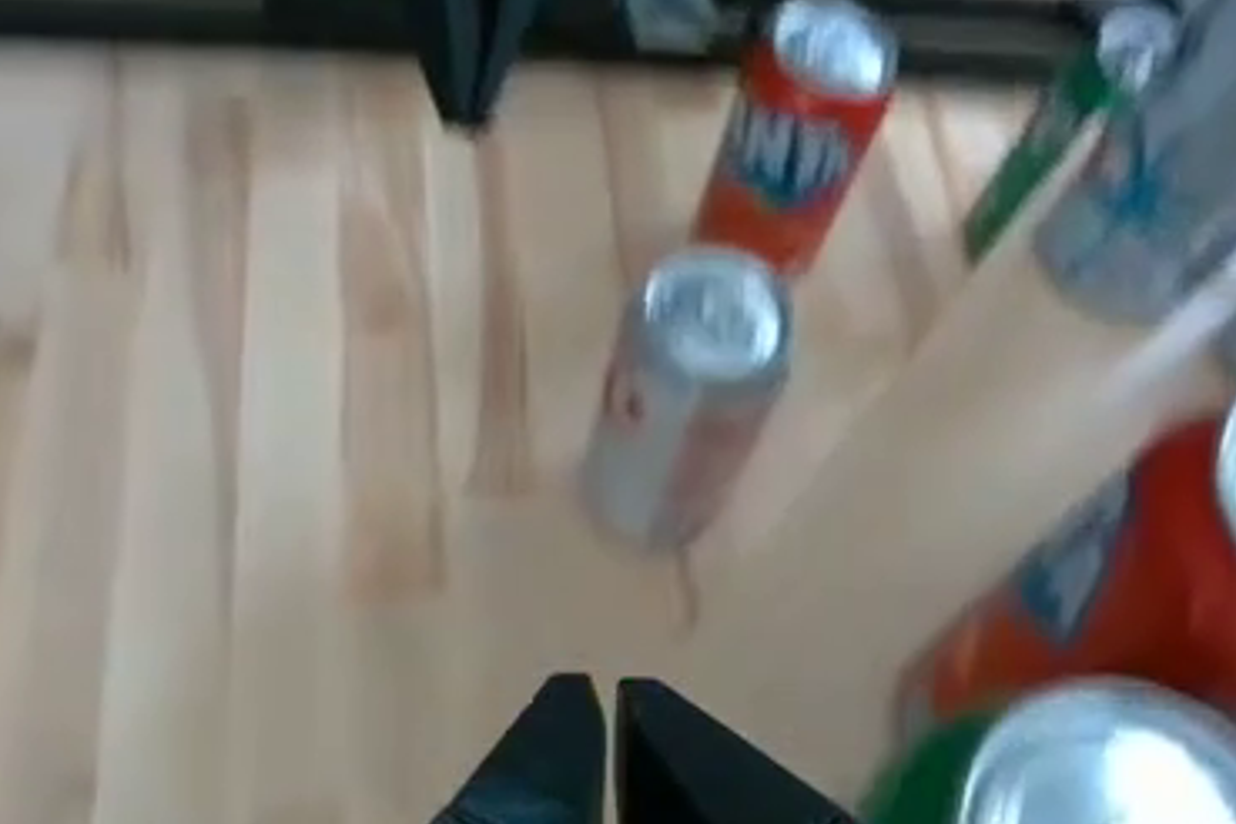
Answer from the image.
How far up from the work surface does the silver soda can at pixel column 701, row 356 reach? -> 122mm
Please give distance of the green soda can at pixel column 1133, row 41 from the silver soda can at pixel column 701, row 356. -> 288mm
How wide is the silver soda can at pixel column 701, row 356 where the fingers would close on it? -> 58mm
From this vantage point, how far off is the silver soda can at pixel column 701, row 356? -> 371mm
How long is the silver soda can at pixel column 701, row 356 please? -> 125mm
